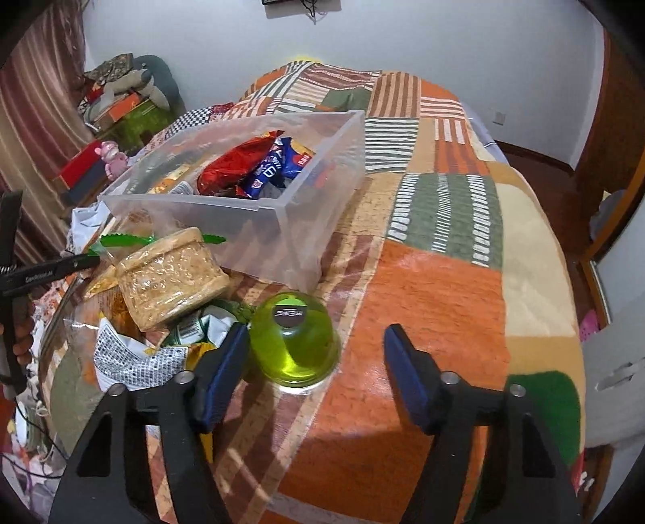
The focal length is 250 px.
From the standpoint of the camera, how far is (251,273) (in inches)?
6.98

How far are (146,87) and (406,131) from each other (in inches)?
65.05

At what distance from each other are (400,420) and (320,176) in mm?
140

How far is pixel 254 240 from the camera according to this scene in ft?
0.45

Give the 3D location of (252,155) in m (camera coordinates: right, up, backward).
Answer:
(-0.058, 0.103, -0.208)

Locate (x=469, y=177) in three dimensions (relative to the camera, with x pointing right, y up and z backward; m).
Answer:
(0.161, 0.094, -0.212)

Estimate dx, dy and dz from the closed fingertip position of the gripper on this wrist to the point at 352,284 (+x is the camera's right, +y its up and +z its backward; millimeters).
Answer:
(24, 25, -40)

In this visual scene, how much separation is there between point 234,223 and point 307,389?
0.10 metres

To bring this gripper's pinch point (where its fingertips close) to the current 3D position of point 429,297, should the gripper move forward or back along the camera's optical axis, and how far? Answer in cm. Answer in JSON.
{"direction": "forward", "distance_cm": 2.1}

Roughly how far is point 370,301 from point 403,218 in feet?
0.24

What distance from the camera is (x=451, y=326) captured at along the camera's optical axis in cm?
13.3

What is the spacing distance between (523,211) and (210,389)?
0.27 metres

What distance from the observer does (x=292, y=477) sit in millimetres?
87

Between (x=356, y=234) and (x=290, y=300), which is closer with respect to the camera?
(x=290, y=300)

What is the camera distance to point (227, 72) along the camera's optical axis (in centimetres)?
112.9

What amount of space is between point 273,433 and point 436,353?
0.321 ft

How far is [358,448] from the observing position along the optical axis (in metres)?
0.10

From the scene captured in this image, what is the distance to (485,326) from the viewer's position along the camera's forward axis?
0.420 ft

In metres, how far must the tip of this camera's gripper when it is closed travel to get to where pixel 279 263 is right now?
0.05

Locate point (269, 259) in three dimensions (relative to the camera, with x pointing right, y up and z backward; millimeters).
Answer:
(-27, 5, -149)

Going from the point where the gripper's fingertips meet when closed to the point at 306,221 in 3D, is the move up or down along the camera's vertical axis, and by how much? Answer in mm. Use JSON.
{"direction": "up", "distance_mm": 62}

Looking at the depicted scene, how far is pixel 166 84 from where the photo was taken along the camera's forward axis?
1.06 metres

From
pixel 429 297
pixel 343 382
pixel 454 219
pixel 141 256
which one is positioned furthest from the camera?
pixel 454 219

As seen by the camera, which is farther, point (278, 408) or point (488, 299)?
point (488, 299)

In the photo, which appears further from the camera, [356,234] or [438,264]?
[356,234]

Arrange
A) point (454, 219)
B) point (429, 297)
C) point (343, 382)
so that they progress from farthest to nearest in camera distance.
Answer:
point (454, 219) > point (429, 297) > point (343, 382)

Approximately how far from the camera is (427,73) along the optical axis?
3.289 ft
